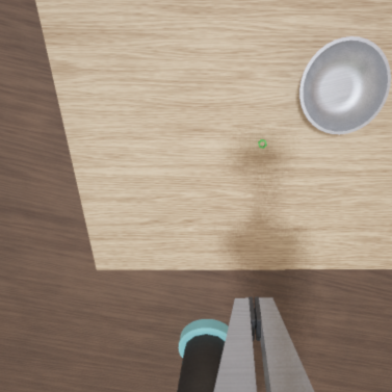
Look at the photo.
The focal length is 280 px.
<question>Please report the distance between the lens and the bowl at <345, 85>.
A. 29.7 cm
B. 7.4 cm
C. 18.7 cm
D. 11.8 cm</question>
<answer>A.</answer>
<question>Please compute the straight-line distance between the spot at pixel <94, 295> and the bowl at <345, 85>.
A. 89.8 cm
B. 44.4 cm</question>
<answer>B.</answer>
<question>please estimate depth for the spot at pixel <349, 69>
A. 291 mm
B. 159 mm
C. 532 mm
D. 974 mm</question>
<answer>A.</answer>
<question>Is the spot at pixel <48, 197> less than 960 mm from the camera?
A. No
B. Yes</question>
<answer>B.</answer>
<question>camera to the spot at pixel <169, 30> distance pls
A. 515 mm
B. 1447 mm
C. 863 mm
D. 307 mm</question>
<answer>D.</answer>
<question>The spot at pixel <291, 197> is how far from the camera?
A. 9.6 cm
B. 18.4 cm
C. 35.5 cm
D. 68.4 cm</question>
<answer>C.</answer>
